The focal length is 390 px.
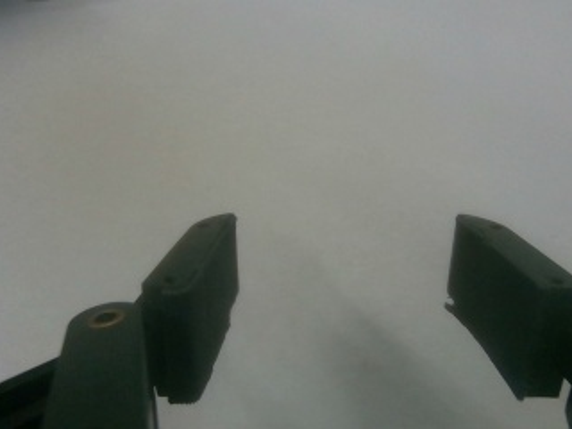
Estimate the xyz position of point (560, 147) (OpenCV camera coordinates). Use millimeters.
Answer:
(148, -36, 199)

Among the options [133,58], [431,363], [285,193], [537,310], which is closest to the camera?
[537,310]

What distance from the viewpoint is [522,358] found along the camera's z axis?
0.07 metres

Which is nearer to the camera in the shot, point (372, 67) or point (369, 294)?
point (369, 294)

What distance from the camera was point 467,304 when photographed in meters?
0.09

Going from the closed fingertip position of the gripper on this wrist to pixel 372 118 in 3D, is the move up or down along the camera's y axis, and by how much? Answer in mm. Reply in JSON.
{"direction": "up", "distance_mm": 62}

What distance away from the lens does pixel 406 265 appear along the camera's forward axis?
165 millimetres

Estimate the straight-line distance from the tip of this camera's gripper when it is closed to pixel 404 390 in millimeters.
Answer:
67

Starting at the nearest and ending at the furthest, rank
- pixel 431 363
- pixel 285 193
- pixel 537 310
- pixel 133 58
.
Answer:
pixel 537 310, pixel 431 363, pixel 285 193, pixel 133 58

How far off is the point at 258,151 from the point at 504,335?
0.524ft

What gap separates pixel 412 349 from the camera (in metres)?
0.14

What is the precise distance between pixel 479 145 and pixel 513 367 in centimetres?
15.6

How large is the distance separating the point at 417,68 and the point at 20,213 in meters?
0.24

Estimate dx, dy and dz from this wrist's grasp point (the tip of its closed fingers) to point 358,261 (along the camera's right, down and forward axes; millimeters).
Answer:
(16, 14, 56)

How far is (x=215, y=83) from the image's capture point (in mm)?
254

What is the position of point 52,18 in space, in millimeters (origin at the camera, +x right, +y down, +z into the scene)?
(-185, -156, 320)

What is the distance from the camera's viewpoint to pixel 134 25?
1.001ft

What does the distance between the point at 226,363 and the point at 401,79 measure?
197 millimetres

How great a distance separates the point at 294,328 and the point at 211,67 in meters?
0.19

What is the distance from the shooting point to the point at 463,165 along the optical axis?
196mm

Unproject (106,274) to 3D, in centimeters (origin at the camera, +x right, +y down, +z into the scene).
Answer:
(-7.8, 2.6, 17.5)

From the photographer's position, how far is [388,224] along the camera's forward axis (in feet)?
0.59

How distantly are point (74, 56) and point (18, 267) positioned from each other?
0.17 metres

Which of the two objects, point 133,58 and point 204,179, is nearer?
point 204,179

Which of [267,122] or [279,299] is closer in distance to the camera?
[279,299]

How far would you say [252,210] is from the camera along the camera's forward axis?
190mm

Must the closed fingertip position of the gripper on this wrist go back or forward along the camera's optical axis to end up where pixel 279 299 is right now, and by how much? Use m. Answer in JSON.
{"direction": "forward", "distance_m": 0.049}
